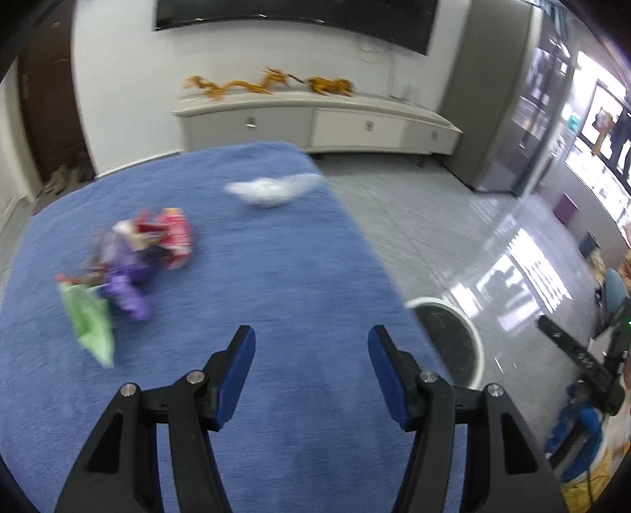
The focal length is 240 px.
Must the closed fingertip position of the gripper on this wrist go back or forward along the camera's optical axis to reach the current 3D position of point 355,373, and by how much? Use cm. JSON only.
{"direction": "forward", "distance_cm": 5.0}

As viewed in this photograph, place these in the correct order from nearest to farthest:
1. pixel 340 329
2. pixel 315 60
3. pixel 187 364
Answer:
pixel 187 364
pixel 340 329
pixel 315 60

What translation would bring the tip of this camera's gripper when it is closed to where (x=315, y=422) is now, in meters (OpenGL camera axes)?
(0.003, -0.081, -0.023)

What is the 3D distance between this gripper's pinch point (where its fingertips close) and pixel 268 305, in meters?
0.087

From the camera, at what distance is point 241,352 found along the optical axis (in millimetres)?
93

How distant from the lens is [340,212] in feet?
0.984

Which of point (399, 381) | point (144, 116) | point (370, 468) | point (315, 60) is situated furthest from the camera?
point (315, 60)

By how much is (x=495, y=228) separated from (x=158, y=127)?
2.105 meters

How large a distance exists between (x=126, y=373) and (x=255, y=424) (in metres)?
0.120

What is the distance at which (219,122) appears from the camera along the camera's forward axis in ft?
2.737

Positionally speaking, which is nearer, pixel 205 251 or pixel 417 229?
pixel 205 251

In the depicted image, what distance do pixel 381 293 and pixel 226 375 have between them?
0.185 meters

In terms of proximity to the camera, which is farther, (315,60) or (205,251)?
(315,60)

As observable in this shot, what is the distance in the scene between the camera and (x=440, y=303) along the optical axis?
0.488m

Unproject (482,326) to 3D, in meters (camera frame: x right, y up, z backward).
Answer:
(0.687, -0.244, -0.779)

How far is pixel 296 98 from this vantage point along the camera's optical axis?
91.0 centimetres

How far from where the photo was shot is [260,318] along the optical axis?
20.0 cm

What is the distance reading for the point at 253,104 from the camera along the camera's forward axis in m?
0.838

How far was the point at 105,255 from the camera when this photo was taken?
0.533ft

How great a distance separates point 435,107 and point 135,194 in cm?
206.9

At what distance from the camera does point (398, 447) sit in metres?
0.142

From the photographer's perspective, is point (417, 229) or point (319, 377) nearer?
point (319, 377)

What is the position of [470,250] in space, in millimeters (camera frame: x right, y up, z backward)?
(820, 81, -1059)

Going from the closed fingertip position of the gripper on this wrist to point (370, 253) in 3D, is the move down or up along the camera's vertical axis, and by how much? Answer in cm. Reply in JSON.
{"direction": "up", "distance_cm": 4.9}

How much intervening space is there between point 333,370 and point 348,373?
1.3 centimetres

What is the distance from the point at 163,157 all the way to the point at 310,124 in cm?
83.6

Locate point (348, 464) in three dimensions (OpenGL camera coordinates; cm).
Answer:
(2.7, -14.6, -13.3)
